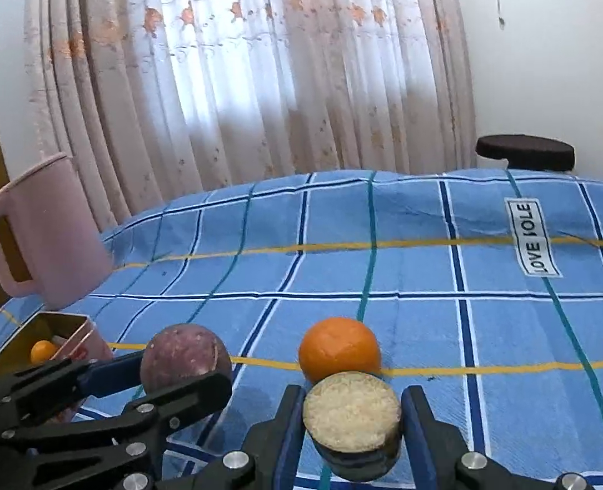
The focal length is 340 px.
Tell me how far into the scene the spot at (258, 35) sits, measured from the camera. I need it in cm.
The spot at (258, 35) appears at a camera distance of 117.6 cm.

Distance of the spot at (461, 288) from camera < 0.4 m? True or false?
True

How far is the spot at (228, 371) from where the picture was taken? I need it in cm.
Measured from the camera, the spot at (228, 371) is 16.4 cm away.

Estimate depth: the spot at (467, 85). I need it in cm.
The distance from the camera to the spot at (467, 85) is 195.9 cm.

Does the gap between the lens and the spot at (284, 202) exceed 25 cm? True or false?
True

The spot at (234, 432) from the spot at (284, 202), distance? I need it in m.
Measured in 3D, the distance from the spot at (234, 432) to the spot at (284, 202) is 0.275 m.

